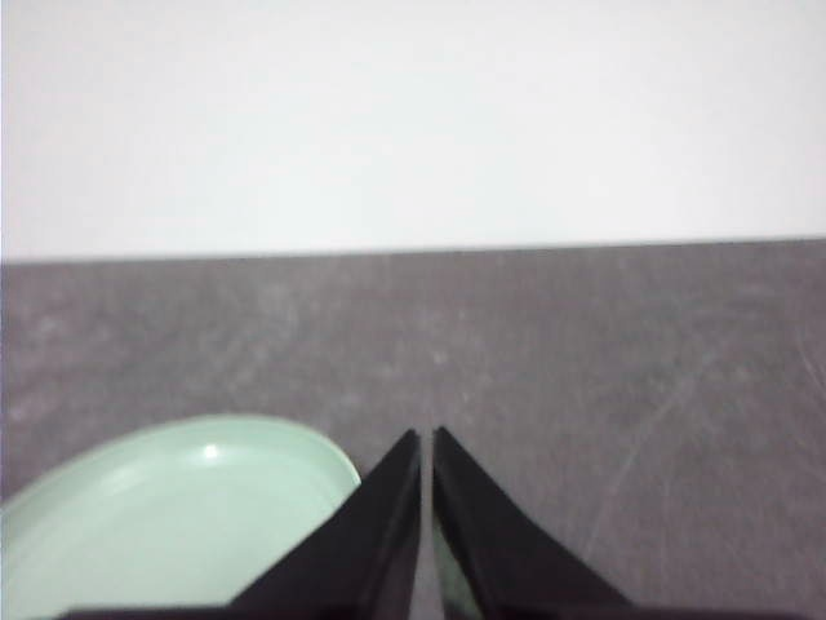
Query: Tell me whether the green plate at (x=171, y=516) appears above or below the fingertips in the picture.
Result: below
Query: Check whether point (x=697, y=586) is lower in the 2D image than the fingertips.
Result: yes
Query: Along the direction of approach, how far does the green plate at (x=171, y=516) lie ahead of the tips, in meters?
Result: 0.164
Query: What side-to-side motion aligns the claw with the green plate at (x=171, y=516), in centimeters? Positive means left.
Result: 14.4
